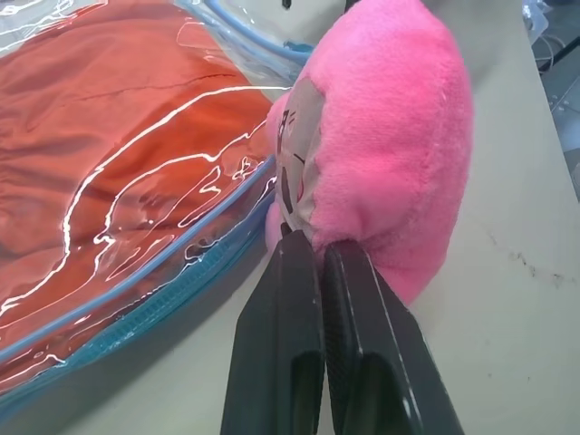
is the spot at pixel <244, 251> behind the spot at pixel <338, 236> depth-wise
Answer:
Yes
What's the length of the vector from the spot at pixel <338, 236> to the spot at pixel <514, 249>?
Answer:
Roughly 135 mm in a straight line.
Is the gap between the camera and the spot at pixel <304, 198> smaller than 200 mm?
Answer:
Yes
What's the straight distance from the spot at pixel <307, 249> over to the spot at pixel <304, 198>?
Answer:
The distance is about 15 mm.
Of the spot at pixel <514, 249> and the spot at pixel <365, 314>, which lies nearer to the camera?
Answer:
The closer one is the spot at pixel <365, 314>.
At what distance from the camera does the spot at pixel <307, 249> appear?
Answer:
Depth: 79 mm.
Estimate the camera's range to the spot at pixel <182, 291>.
Answer:
143 mm from the camera.
